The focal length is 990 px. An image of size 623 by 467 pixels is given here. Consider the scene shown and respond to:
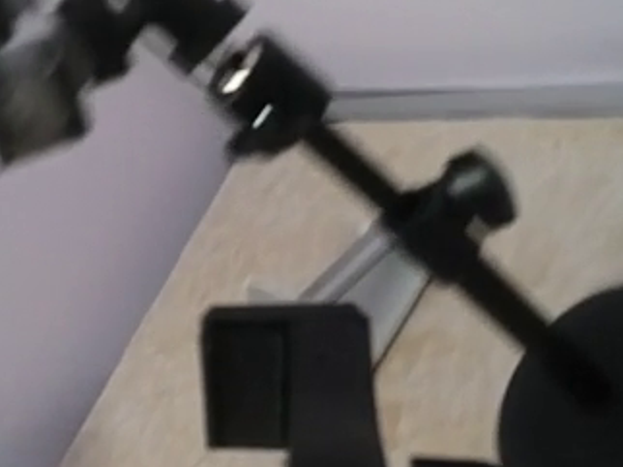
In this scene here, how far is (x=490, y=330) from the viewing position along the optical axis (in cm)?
48.3

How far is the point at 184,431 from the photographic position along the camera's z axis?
2.107 feet

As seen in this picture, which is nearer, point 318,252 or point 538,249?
point 538,249

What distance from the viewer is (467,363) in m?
0.483

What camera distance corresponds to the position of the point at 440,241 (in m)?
0.315

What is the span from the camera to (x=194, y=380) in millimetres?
670

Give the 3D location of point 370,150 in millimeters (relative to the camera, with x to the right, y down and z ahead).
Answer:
(40, -56, 662)

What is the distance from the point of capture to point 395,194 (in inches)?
12.28

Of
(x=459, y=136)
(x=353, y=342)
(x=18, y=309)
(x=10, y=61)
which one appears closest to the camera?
(x=353, y=342)

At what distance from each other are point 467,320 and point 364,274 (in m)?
0.071

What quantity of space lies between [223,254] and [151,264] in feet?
0.392

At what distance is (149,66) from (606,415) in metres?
0.551

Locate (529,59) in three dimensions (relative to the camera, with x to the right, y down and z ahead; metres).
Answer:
(0.126, -0.101, 0.565)

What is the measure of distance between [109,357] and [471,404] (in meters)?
0.437

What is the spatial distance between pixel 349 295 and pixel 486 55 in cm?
16.7

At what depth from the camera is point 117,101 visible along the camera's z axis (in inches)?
31.83

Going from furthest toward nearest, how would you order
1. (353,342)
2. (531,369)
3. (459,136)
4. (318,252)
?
(318,252) → (459,136) → (531,369) → (353,342)

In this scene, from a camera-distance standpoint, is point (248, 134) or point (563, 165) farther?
point (563, 165)

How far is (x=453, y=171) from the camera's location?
0.305 metres

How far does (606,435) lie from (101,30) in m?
0.250

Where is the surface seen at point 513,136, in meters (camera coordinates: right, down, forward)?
(0.114, -0.055, 0.553)

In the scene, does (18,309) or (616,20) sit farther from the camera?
(18,309)

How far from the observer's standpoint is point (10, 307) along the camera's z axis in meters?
0.774
